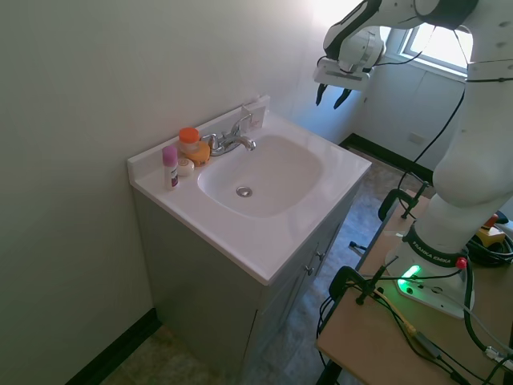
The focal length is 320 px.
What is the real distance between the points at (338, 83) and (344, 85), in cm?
2.3
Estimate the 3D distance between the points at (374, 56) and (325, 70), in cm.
19.5
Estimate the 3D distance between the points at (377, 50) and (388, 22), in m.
0.163
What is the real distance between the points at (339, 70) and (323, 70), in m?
0.055
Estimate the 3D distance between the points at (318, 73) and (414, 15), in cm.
40.5
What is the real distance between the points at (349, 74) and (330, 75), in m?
0.066
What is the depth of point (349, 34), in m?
0.850
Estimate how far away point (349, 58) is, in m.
0.938
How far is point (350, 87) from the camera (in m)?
1.144
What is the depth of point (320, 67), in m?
1.074
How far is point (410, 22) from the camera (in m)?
0.737
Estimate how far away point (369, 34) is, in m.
0.917
